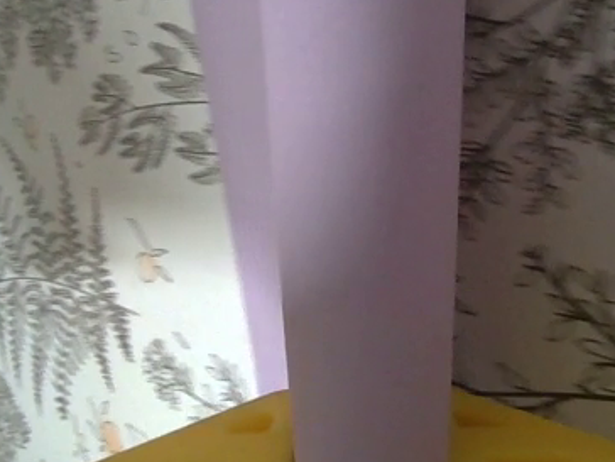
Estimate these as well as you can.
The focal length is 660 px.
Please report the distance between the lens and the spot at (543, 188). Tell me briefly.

About 8.9cm from the camera.

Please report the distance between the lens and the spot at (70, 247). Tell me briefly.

About 20.9cm from the camera.

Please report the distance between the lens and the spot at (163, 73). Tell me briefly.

About 15.2cm from the camera.

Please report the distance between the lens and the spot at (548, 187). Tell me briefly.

About 8.8cm from the camera.

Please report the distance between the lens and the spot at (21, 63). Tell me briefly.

About 21.0cm from the camera.

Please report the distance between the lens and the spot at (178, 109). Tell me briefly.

About 15.0cm from the camera.

